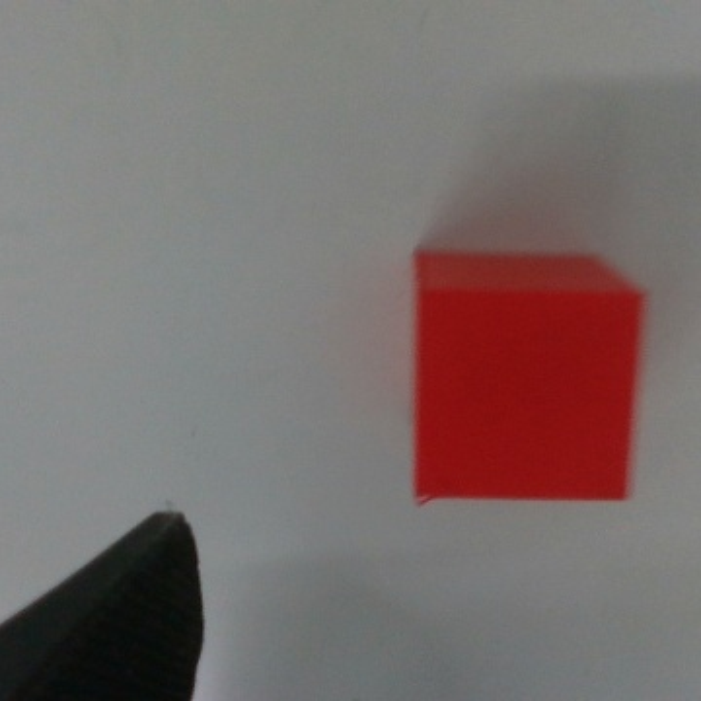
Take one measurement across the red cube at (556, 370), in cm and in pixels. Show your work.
True size ≈ 4.8 cm
Edge pixels: (413, 370), (639, 370)
Size in the image = 639 − 413 = 226 px
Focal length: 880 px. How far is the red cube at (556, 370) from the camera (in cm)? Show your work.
Distance = focal length × true size ÷ size in the image = 880 × 4.8 ÷ 226 = 18.7 cm
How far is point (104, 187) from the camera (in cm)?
22.9
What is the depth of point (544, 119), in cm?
22.9
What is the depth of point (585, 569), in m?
0.260
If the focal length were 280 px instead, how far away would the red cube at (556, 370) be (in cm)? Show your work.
Distance = focal length × true size ÷ size in the image = 280 × 4.8 ÷ 226 = 5.9 cm
